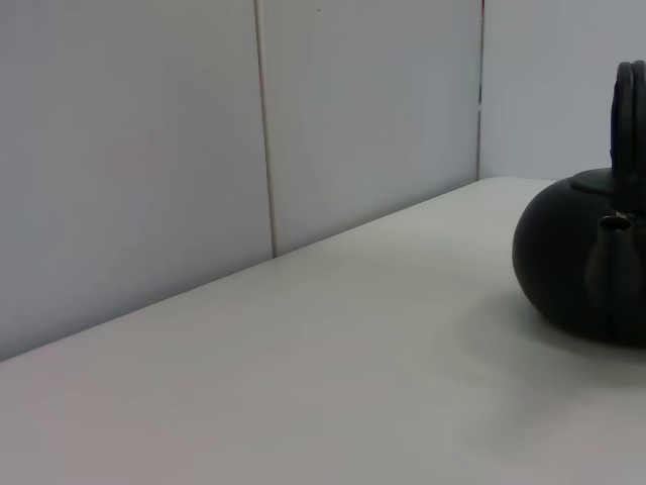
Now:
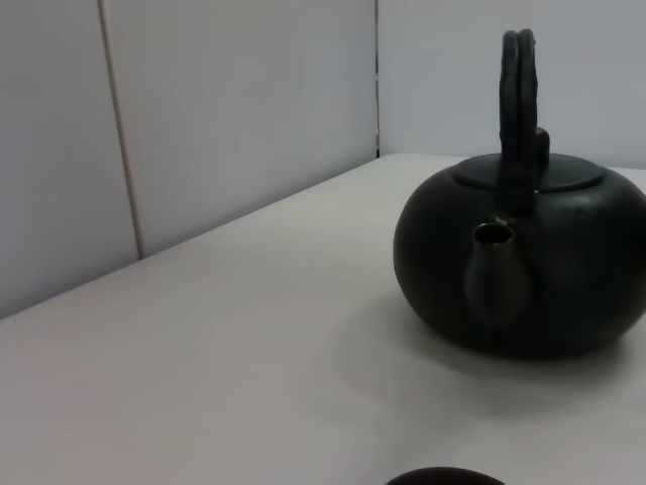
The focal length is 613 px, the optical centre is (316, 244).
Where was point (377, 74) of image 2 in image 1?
[479, 104]
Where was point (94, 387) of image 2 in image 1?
[260, 349]
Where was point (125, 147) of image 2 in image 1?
[270, 161]
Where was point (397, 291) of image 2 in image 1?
[512, 288]
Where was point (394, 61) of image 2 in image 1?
[497, 91]
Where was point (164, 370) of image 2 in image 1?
[314, 340]
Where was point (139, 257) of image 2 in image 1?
[274, 255]
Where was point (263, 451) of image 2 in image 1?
[409, 399]
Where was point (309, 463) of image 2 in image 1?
[449, 410]
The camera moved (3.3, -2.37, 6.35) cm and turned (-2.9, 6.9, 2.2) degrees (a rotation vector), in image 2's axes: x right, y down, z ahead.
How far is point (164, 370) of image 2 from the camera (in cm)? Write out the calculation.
Same point in image 1: (314, 340)
Lens distortion: small
With the camera's turn undone = (314, 340) rotated by (2.9, -6.9, -2.2) degrees = (243, 310)
Shift in x = 243 − 164 = 79 px
Pixels from centre = 243 − 316 = -73 px
Depth = (focal length × move right − pixels from centre × move ahead) ÷ shift = (613 × 3.3 − (-73) × 6.35) ÷ 79 = (2022.9 − (-463.55)) ÷ 79 = 2486.45 ÷ 79 = 31.5 cm
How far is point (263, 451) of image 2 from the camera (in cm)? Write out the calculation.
Same point in image 1: (409, 399)
Lens distortion: small
With the camera's turn undone = (409, 399) rotated by (2.9, -6.9, -2.2) degrees = (339, 363)
Shift in y = 363 − 451 = -88 px
Pixels from centre = 363 − 244 = 119 px
Depth = (focal length × move down − pixels from centre × move ahead) ÷ shift = (613 × (-2.37) − 119 × 6.35) ÷ (-88) = (-1452.81 − 755.65) ÷ (-88) = -2208.46 ÷ (-88) = 25.1 cm
